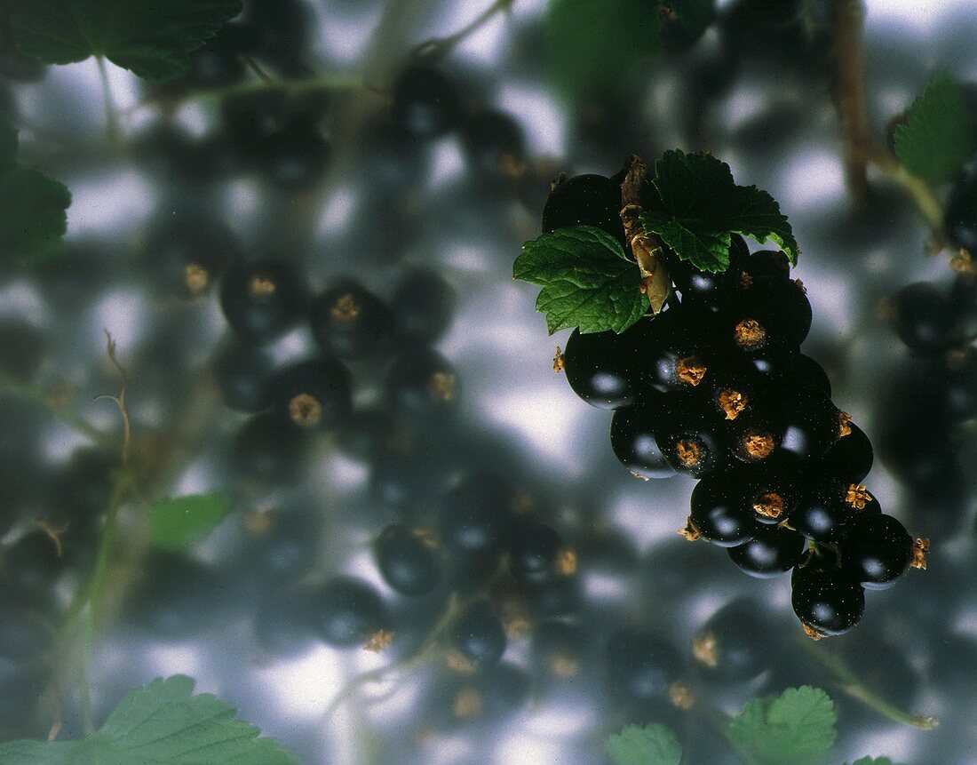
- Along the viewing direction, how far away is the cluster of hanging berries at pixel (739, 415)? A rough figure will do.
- 13cm
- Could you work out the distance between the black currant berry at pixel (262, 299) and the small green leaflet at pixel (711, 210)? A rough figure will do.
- 7cm
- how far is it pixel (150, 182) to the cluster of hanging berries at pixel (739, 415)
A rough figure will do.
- 9cm
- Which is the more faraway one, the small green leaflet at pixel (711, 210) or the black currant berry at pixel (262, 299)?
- The black currant berry
